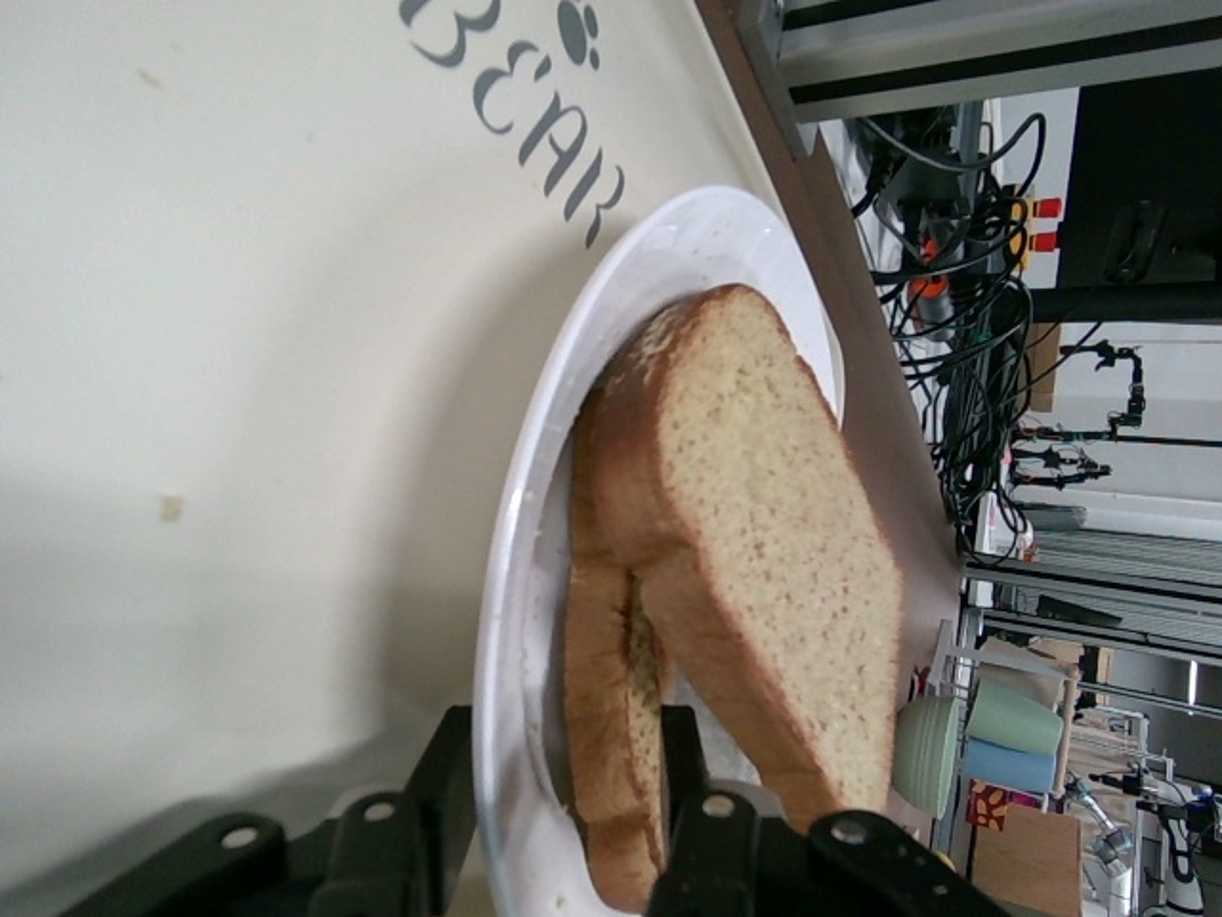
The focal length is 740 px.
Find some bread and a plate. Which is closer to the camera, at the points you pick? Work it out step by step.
Bread: pixel (613, 707), depth: about 17.2 cm
Plate: pixel (711, 237), depth: about 19.3 cm
Compare the depths: 17.2 < 19.3
Closer to the camera: bread
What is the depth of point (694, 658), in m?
0.166
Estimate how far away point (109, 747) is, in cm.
9.9
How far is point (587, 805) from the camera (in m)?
0.176
